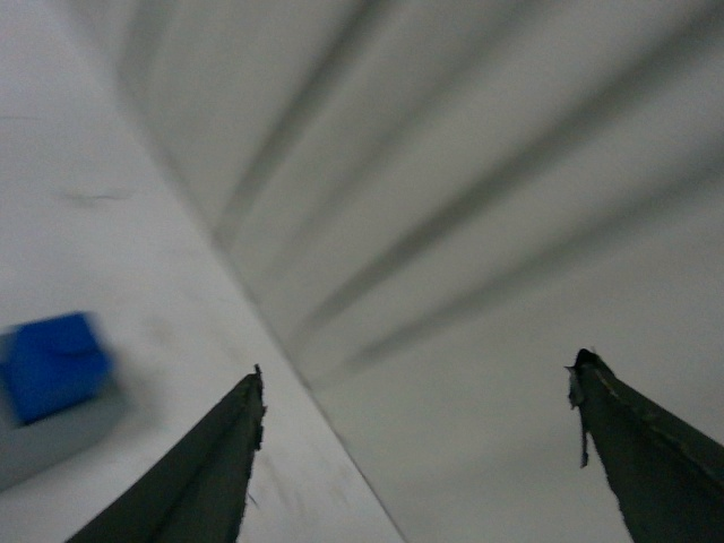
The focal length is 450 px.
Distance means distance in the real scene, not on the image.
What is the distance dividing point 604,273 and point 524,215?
0.210 ft

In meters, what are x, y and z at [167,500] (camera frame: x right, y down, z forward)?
(-0.028, 0.033, 0.065)

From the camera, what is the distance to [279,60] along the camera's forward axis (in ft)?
1.364

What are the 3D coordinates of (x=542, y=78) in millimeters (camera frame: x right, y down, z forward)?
(112, -123, 278)

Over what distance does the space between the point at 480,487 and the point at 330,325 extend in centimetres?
21.3

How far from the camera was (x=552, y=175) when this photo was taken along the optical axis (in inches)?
11.51

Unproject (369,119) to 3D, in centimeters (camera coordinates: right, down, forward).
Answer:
(0.6, -13.1, 37.5)

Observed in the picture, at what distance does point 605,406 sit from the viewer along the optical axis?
0.087 metres

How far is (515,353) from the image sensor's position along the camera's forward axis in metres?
0.347

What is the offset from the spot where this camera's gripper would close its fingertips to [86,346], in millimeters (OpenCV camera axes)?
(-181, 21, 180)

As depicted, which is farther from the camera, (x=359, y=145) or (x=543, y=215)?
(x=359, y=145)

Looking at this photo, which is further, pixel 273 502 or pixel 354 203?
pixel 273 502

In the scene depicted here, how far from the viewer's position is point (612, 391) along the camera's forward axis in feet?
0.280

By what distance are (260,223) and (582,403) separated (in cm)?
46.1

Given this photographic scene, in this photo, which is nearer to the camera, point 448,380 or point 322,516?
point 448,380

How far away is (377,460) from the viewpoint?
1.663 feet

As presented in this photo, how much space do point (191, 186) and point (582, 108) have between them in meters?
0.485

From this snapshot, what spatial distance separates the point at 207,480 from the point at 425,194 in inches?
12.28

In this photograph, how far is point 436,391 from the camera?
0.413 meters

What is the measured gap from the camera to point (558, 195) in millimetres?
294

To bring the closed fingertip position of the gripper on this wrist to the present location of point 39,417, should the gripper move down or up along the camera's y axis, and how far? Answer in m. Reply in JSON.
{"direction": "down", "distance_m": 0.072}

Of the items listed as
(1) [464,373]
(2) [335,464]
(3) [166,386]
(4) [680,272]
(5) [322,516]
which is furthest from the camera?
(2) [335,464]

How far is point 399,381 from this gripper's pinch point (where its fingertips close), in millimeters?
351

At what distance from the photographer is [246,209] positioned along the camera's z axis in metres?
0.531

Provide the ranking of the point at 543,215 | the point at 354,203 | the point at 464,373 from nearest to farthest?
1. the point at 543,215
2. the point at 464,373
3. the point at 354,203

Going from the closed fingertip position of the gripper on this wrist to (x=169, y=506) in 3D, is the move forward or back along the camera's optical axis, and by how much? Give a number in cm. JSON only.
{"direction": "back", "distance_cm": 3.6}

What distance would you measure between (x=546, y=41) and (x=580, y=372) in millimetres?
246
